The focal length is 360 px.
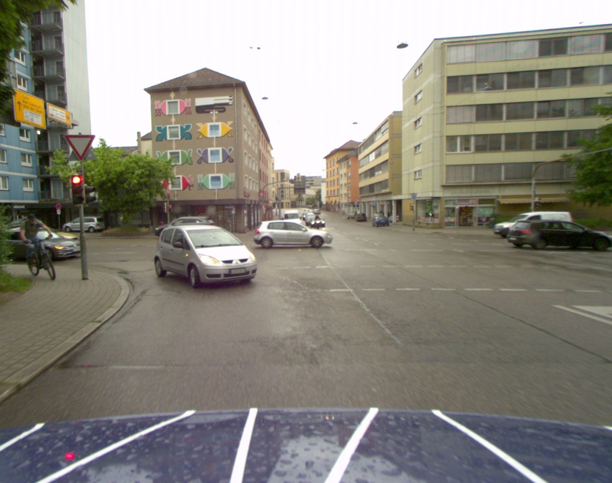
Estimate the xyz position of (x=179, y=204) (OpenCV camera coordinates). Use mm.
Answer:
(-13692, -3905, 36162)

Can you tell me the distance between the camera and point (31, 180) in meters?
35.7

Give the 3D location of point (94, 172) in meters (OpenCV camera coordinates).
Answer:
(-16.59, -5.36, 25.45)

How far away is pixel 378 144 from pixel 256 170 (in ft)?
85.8

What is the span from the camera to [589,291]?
29.0 feet

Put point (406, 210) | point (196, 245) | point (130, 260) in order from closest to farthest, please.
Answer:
1. point (196, 245)
2. point (130, 260)
3. point (406, 210)

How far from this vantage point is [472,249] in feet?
61.9

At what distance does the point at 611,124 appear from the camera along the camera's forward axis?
117 ft

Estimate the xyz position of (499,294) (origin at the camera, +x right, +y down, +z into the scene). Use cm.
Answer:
(401, 110, 836)

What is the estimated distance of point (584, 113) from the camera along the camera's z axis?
127 ft

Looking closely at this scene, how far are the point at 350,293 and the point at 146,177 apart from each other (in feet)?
88.1

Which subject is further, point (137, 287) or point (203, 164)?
point (203, 164)

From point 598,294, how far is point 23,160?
46056 mm

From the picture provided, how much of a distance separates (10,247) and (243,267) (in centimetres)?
557

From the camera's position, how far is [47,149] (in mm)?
37764

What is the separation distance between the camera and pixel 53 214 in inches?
1560

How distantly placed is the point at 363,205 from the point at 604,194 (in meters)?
49.5

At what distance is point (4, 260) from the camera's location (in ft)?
24.5

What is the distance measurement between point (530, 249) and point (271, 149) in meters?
64.4

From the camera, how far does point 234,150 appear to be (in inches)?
1473

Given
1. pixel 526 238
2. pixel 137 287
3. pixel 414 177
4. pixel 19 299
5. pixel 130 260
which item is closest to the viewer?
pixel 19 299

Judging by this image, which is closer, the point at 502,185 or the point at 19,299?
the point at 19,299

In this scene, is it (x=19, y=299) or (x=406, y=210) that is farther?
(x=406, y=210)
